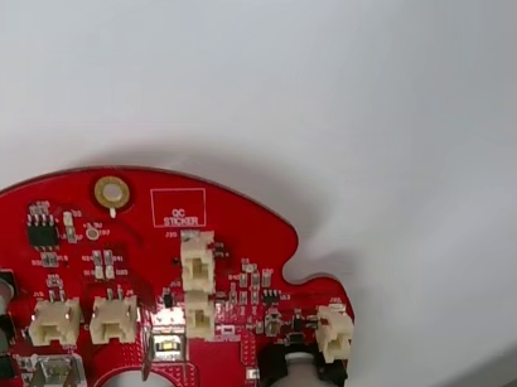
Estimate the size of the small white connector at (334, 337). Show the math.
Actual span ≈ 1.1 cm
Edge pixels: (334, 305), (334, 359)
Apparent span = 359 - 305 = 54 px
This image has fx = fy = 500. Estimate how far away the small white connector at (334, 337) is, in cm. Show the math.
Distance from the camera = focal length * actual span / apparent span = 500 * 1.1 / 54 = 10.2 cm
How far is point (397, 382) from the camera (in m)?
0.121
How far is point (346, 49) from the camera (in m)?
0.093
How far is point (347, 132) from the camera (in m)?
0.099
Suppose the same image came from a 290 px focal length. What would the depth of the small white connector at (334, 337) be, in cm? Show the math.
Distance from the camera = focal length * actual span / apparent span = 290 * 1.1 / 54 = 5.9 cm
